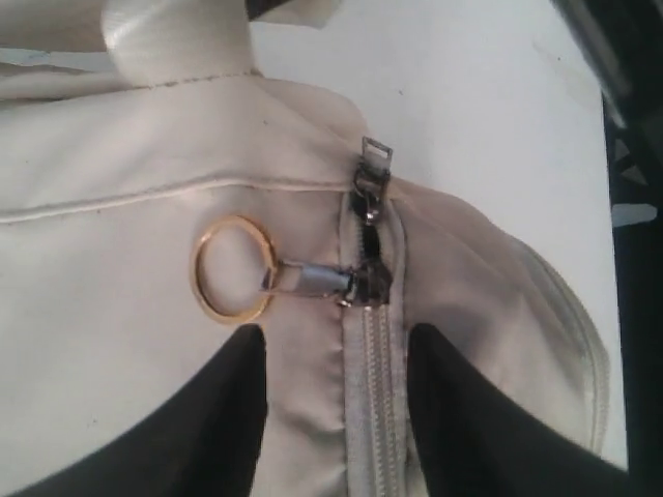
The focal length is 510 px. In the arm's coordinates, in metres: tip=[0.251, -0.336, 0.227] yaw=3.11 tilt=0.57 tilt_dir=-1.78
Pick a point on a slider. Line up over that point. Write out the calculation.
Slider: pixel (368, 285)
Spot straight below the gripper: (329, 357)
Offset right in the image ≈ 0.009 m
Offset up in the image ≈ 0.018 m
Image right, in the arm's axes = (cos(yaw), sin(yaw)) = (cos(3.11), sin(3.11)) = (-1.000, 0.032)
Image up, in the arm's axes = (-sin(yaw), cos(yaw)) = (-0.032, -1.000)
Move = offset right × image right + offset up × image up = 0.009 × (-1.000, 0.032) + 0.018 × (-0.032, -1.000) = (-0.010, -0.018) m
New position = tip + move = (0.251, -0.336) + (-0.010, -0.018) = (0.241, -0.354) m
Length of the move = √((-0.010)² + (-0.018)²) = 0.021 m
Already lined up (within 0.02 m)? 0.021 ≥ 0.02, so no
